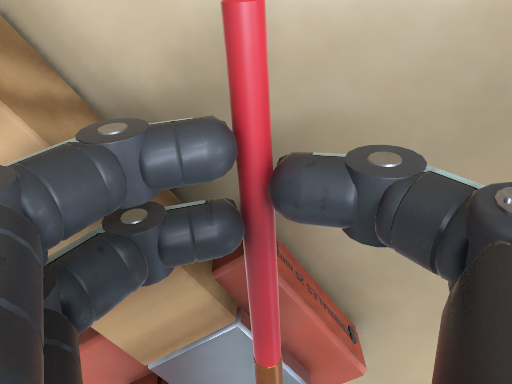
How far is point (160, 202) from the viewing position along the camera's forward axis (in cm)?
21.5

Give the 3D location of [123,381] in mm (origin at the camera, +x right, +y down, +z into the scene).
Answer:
(-90, 128, 271)

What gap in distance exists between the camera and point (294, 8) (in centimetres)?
18.6

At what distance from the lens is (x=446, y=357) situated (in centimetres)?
6.8

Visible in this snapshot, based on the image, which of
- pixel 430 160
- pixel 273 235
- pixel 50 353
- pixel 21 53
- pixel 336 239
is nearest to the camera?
pixel 50 353

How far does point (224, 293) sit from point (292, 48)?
5.28 inches

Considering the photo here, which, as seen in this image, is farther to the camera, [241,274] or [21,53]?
[241,274]

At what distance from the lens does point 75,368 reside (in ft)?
0.298

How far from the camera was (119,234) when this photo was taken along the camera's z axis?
0.406 feet

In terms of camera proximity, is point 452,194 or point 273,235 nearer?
point 452,194

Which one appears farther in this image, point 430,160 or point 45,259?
point 430,160

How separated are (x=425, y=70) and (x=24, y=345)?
0.667 feet

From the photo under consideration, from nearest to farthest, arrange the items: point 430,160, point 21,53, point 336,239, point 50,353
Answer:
point 50,353, point 21,53, point 430,160, point 336,239

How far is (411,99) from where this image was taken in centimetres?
20.9

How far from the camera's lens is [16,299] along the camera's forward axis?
64mm

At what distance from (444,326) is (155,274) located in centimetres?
9.0

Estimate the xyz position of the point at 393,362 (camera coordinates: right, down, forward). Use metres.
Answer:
(0.111, 0.138, 0.324)

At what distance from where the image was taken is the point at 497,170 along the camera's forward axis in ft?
0.758

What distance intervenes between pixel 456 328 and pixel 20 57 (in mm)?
196

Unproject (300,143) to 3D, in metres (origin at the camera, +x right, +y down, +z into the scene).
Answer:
(0.025, -0.027, 0.222)

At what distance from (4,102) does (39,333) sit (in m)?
0.124

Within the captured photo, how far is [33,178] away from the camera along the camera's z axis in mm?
94

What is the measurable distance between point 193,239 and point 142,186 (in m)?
0.025
